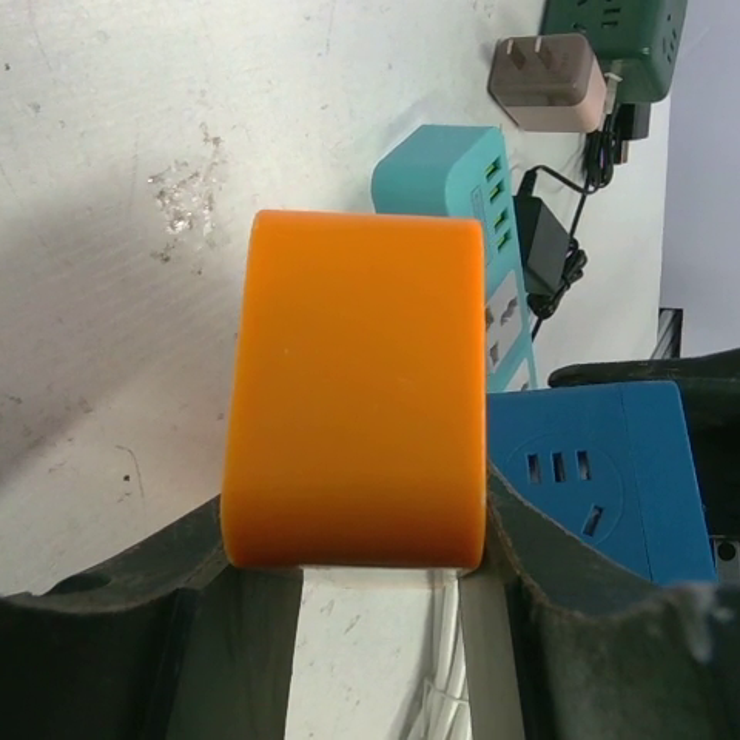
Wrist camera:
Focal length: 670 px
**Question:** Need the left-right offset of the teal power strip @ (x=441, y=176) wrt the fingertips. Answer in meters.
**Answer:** right by 0.017 m

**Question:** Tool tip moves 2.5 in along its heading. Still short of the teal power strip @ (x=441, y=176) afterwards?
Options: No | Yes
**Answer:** Yes

